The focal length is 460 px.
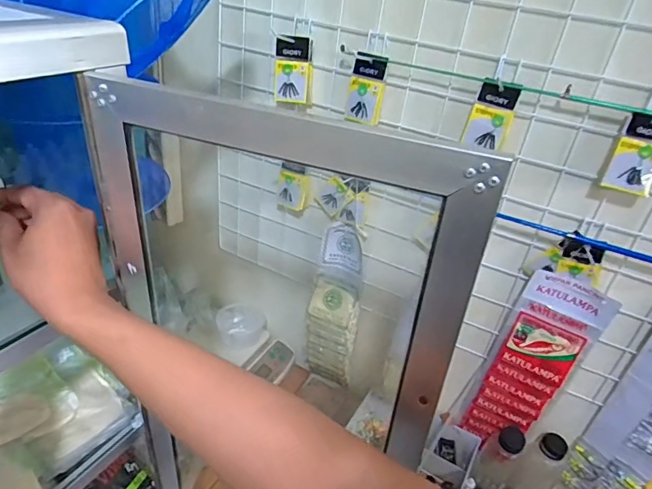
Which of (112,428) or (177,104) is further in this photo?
(112,428)

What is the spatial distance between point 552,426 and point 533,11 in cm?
63.8

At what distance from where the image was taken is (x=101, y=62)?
0.33 metres

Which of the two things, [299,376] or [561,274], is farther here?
[299,376]

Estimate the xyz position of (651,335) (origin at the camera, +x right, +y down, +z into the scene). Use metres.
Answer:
(0.440, 0.124, 0.623)

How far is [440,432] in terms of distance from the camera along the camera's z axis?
2.867 feet

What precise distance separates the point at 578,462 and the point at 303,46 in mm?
797

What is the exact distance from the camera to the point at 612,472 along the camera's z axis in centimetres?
72.2

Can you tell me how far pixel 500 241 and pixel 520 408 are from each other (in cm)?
29.6

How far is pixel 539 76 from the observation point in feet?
1.86

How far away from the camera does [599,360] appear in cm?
68.5

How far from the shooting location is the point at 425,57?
0.62 meters

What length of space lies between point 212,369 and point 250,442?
0.190 ft

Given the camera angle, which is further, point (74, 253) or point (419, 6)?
point (419, 6)

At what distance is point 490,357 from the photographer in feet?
2.51

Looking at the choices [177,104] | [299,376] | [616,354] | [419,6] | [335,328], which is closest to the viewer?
[177,104]

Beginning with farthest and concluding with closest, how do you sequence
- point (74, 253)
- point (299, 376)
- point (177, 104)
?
point (299, 376)
point (74, 253)
point (177, 104)

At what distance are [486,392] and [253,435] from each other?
1.912 feet

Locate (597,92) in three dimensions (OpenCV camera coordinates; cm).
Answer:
(33.0, -18.4, 55.8)

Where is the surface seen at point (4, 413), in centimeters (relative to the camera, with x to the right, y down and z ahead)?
(-35.6, 18.7, 50.9)

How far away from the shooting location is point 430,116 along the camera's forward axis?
25.34 inches

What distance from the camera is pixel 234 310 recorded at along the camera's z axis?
974mm

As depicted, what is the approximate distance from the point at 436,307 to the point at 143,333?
0.22m
